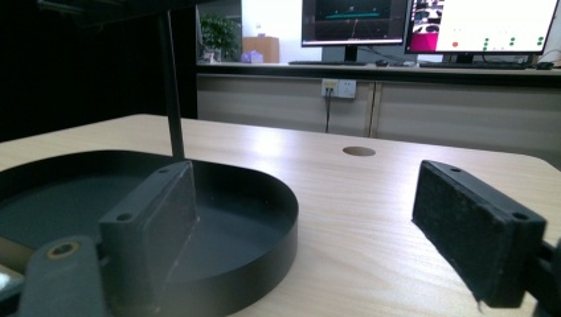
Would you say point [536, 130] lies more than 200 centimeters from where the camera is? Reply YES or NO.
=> NO
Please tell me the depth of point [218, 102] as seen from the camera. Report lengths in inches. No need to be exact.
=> 68 inches
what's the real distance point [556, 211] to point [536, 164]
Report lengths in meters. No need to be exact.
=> 0.15 meters
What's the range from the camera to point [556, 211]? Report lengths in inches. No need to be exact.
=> 11 inches
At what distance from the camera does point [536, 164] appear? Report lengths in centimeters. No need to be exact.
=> 39 centimeters
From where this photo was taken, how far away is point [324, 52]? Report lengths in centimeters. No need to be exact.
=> 195 centimeters
